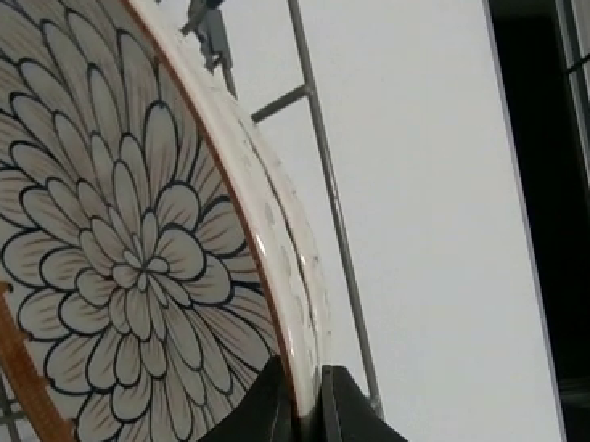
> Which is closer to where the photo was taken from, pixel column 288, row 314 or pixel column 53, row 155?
Looking at pixel column 288, row 314 and pixel column 53, row 155, the camera sits closer to pixel column 288, row 314.
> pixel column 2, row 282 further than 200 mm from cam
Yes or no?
yes
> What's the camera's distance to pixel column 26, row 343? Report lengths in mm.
Measured from the camera, pixel column 26, row 343 is 242 mm away.
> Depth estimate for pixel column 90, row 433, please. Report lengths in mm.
Measured from the camera, pixel column 90, row 433 is 225 mm away.
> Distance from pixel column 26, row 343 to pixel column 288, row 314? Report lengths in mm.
Straight-line distance, pixel column 288, row 314 to pixel column 26, row 343: 166 mm.
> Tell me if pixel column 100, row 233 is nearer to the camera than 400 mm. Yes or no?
yes
